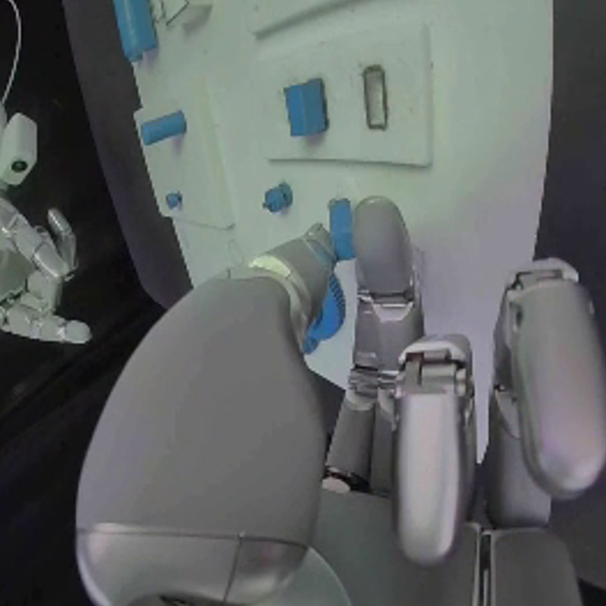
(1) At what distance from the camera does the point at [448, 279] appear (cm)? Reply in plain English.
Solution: The point at [448, 279] has a depth from the camera of 16 cm.
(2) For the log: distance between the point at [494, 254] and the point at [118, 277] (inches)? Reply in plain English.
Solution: In the real scene, the point at [494, 254] and the point at [118, 277] are separated by 51 in, point to point.
